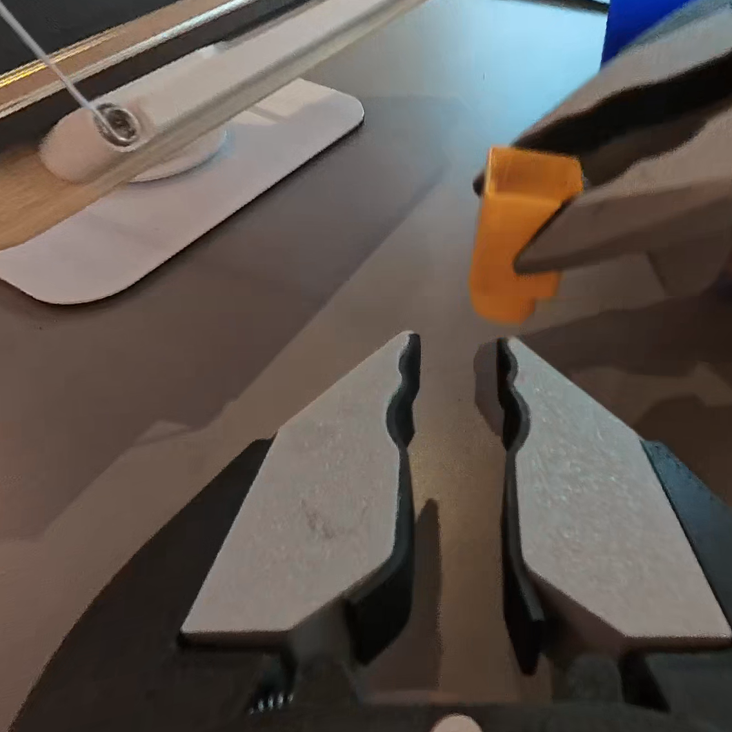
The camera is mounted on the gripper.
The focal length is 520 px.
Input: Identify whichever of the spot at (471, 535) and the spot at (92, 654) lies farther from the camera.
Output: Comparing the spot at (471, 535) with the spot at (92, 654), the object at greater depth is the spot at (471, 535).
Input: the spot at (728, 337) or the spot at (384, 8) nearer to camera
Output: Between the spot at (384, 8) and the spot at (728, 337), the nearer to the camera turns out to be the spot at (728, 337).
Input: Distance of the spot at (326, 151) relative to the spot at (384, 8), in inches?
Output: As the crow flies, the spot at (384, 8) to the spot at (326, 151) is 3.7 in.
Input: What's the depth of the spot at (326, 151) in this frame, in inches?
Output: The estimated depth of the spot at (326, 151) from the camera is 13.0 in.
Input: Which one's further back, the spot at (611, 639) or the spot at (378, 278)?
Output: Between the spot at (611, 639) and the spot at (378, 278), the object deeper in the scene is the spot at (378, 278).
